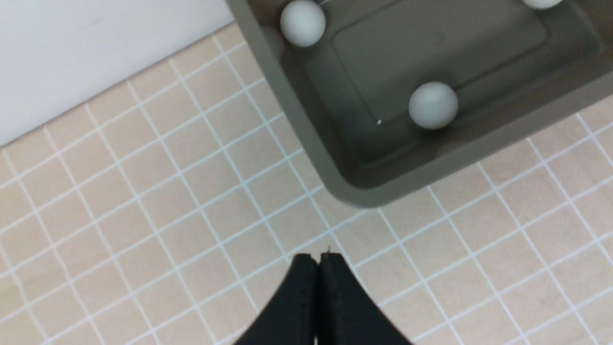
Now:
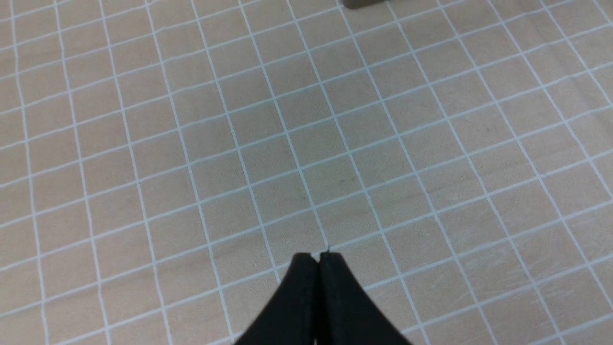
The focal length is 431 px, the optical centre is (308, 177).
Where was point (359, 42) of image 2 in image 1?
[387, 214]
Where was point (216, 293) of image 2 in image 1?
out of view
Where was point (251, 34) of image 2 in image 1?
[267, 221]
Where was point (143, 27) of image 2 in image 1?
[148, 229]
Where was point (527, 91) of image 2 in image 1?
[579, 250]
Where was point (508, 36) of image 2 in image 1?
[552, 181]
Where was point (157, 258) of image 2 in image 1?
out of view
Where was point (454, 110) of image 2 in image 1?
[503, 285]
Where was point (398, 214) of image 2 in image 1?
out of view
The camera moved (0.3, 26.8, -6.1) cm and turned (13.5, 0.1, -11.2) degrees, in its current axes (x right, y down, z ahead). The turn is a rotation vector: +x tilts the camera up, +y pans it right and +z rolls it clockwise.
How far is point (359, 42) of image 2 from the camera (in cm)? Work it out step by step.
Same point in image 1: (387, 214)
Lens distortion: small
Without the rotation = (387, 214) rotated by (-13.5, -0.1, 11.2) degrees = (371, 336)
Disparity in y = 336 − 42 = 294 px
Pixels from centre = 336 − 177 = 159 px
Depth = (focal length × move down − pixels from centre × move ahead) ÷ disparity = (431 × 26.8 − 159 × (-6.1)) ÷ 294 = (11550.8 − (-969.9)) ÷ 294 = 12520.7 ÷ 294 = 42.6 cm
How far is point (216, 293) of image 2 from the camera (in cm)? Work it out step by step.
Same point in image 1: out of view, so can't triangulate
Depth by eye ≈ 35.4 cm
